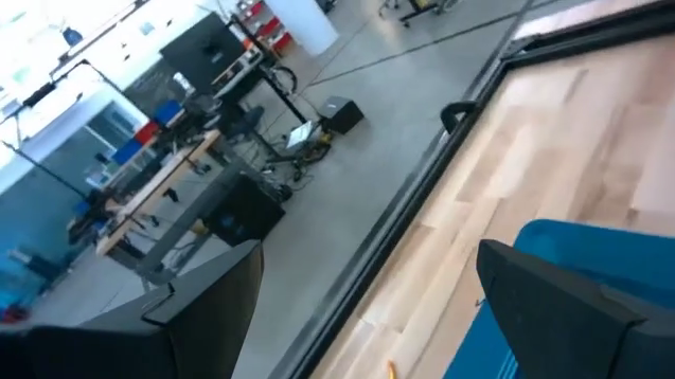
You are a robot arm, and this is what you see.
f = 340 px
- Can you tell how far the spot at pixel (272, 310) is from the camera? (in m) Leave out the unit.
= 2.19
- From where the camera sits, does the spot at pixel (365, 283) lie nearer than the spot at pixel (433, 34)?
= Yes.
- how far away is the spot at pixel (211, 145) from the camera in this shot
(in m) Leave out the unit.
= 2.98
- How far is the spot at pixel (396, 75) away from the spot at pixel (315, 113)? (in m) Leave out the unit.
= 0.98
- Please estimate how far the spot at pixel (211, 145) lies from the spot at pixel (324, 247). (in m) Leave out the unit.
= 1.43
